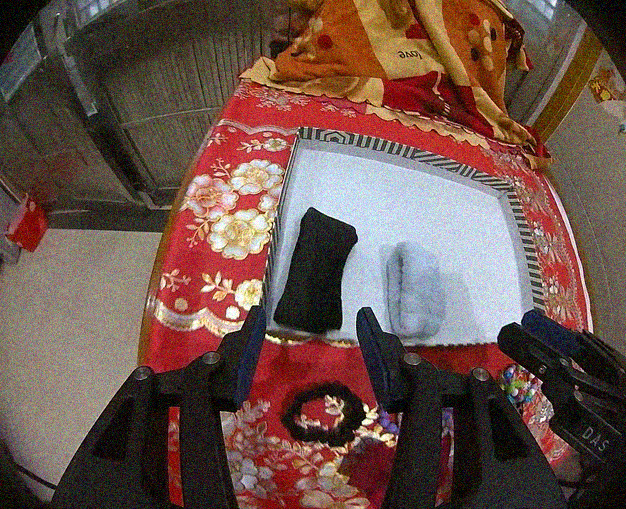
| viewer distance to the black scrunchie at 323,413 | 18 centimetres |
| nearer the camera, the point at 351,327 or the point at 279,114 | the point at 351,327 |
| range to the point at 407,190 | 27 centimetres |
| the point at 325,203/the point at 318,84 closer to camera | the point at 325,203 |
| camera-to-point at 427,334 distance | 18 centimetres |
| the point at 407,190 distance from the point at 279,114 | 22 centimetres |
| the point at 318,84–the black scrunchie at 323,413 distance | 47 centimetres |
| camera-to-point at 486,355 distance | 20 centimetres |
